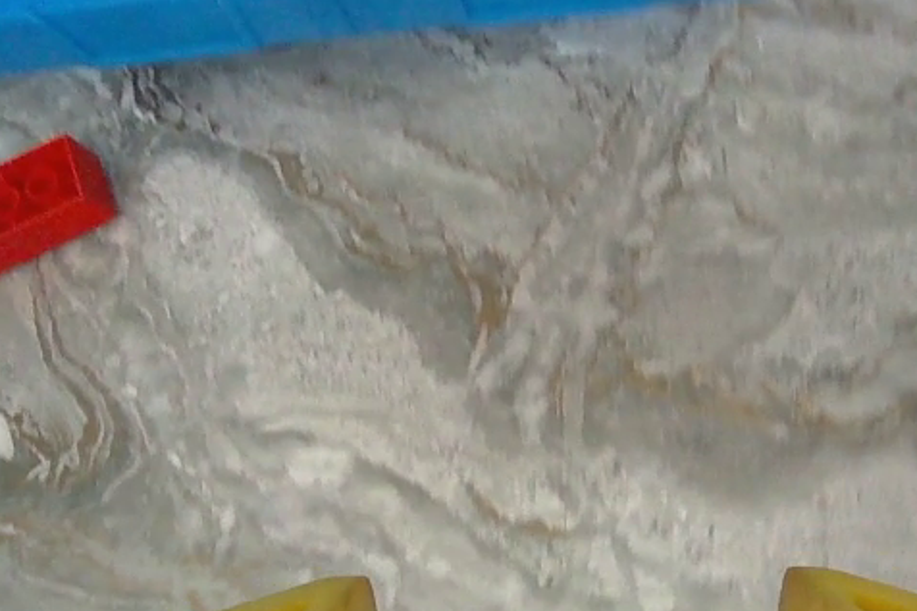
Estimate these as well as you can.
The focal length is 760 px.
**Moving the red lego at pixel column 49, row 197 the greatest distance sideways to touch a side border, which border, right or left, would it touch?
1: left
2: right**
2: right

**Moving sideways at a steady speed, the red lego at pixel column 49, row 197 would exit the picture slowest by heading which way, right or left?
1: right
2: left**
1: right

